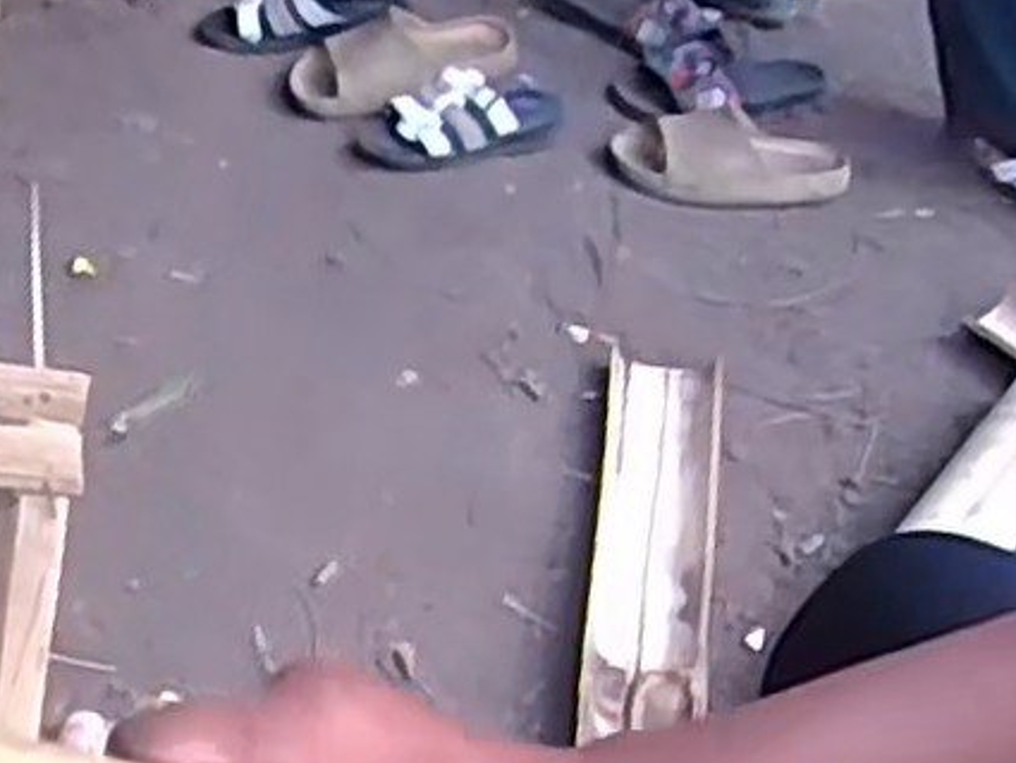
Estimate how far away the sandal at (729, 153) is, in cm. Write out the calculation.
Endpoints: (607, 160), (847, 160)
True size: about 27.6 cm
Apparent size = 847 - 607 = 240 px
Focal length: about 1600 px
Depth = focal length * true size / apparent size = 1600 * 27.6 / 240 = 184.0 cm
